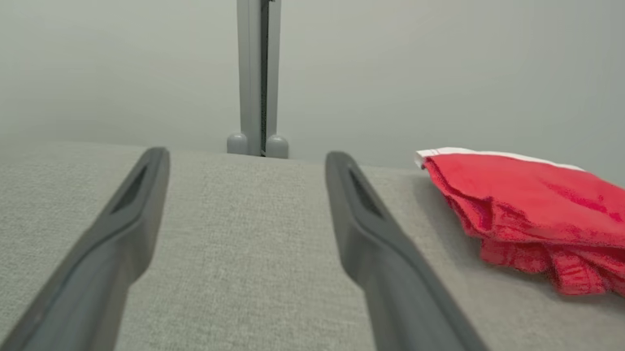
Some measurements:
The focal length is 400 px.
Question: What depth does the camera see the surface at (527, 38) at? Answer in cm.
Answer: 57.0 centimeters or so.

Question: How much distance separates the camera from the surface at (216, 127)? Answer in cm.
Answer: 67.0 centimeters or so.

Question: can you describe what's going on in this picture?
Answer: two grey gripper fingers reach in from the bottom over a mostly empty grey surface. some folded red fabric with a white edge sits on the right. behind it all there's a plain pale backdrop with grey upright bars in front of it.

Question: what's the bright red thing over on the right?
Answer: it looks like a folded piece of fabric, probably a garment, with a gathered part near the bottom.

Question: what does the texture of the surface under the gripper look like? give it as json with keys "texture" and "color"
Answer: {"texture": "fine woven, slightly speckled", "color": "grey"}

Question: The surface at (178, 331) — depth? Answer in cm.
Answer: Close to 21.2 centimeters.

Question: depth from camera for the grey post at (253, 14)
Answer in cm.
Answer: The camera is 56.8 centimeters from the grey post at (253, 14).

